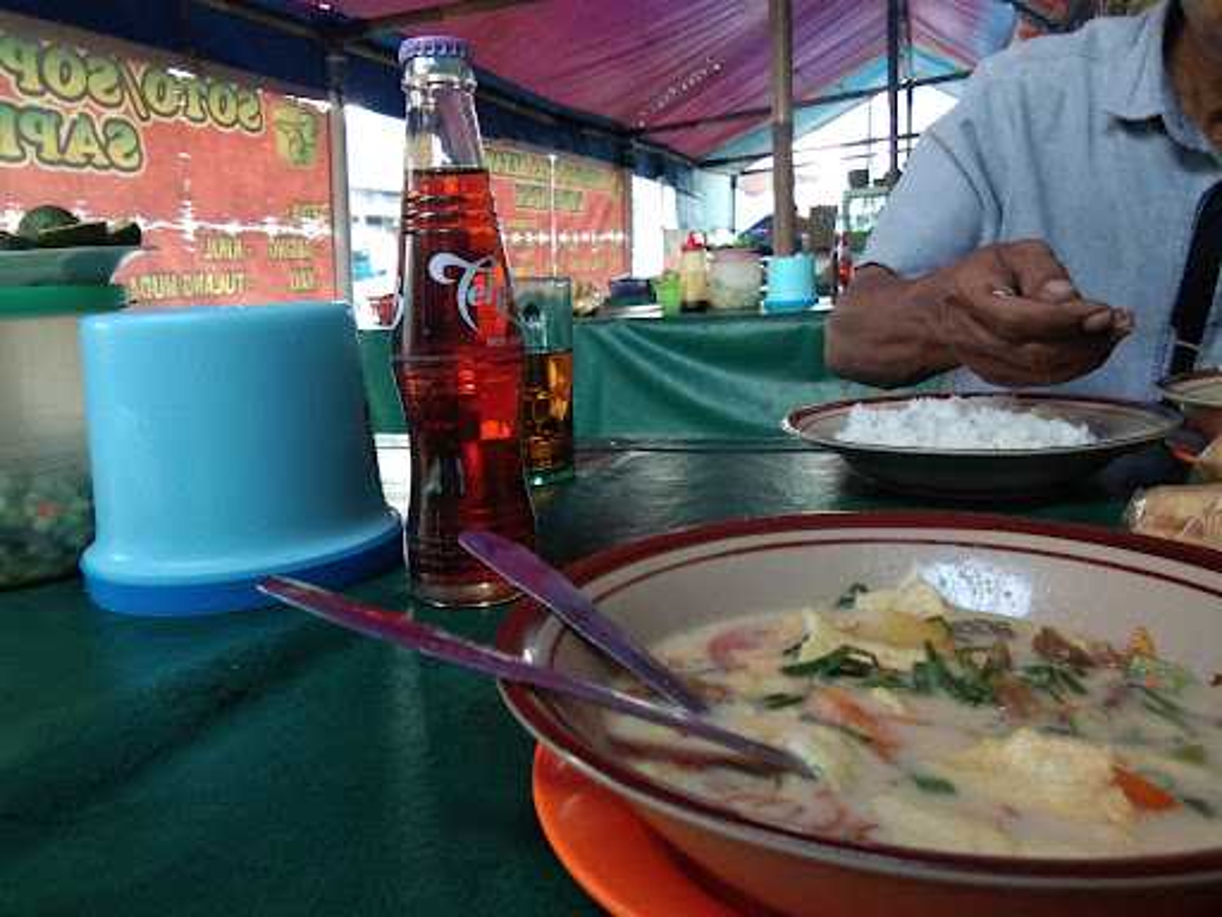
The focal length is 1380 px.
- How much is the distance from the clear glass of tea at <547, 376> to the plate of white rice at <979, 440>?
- 9.2 inches.
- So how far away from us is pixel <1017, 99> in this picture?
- 42.7 inches.
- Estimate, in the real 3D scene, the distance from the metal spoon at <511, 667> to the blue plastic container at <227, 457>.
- 8.7 inches.
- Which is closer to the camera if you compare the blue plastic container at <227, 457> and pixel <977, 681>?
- Pixel <977, 681>.
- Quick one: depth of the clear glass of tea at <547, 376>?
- 29.7 inches.
